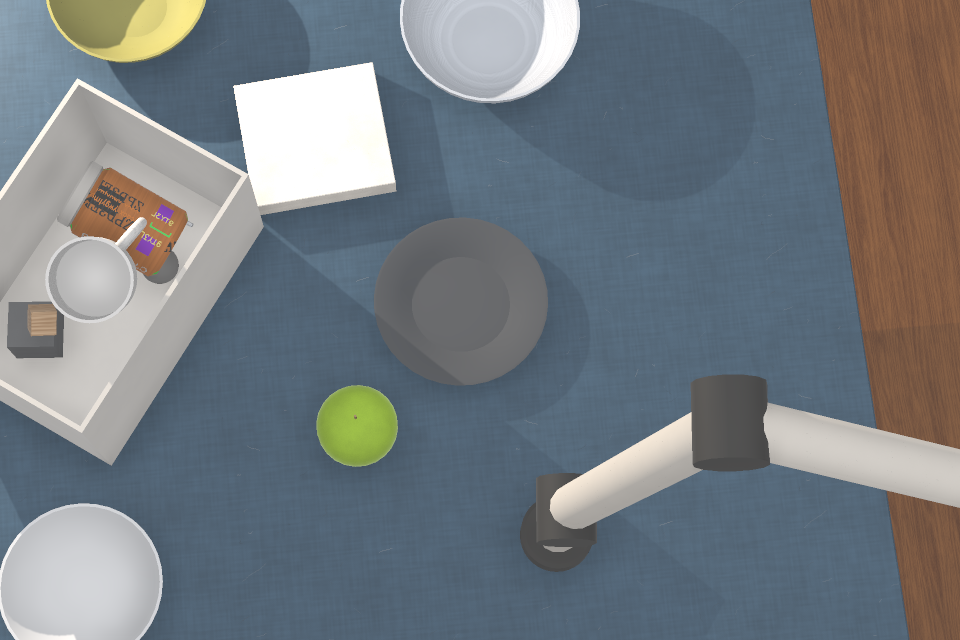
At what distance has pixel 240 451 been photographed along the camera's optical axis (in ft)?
6.497

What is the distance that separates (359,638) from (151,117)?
607mm

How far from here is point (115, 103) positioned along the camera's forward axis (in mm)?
1895

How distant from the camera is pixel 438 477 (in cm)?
197.8

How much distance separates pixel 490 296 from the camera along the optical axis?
6.642 feet

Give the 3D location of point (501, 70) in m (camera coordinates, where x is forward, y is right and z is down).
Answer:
(2.090, 0.024, -0.273)

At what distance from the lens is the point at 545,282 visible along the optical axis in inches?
79.34

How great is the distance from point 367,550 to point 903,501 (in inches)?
37.14

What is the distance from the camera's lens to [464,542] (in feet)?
6.433

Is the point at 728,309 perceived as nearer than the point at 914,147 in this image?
Yes

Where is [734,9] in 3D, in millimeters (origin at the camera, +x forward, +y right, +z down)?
(2119, 283, -345)

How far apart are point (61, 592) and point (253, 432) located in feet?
0.827

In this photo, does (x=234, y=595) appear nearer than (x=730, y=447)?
No

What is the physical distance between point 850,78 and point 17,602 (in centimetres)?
145.1

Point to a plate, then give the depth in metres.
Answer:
(460, 301), 2.022 metres

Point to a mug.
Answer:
(93,276)

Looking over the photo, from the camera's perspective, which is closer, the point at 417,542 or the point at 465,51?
the point at 417,542

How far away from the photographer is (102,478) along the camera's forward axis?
197.0cm

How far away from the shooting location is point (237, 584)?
194.5cm
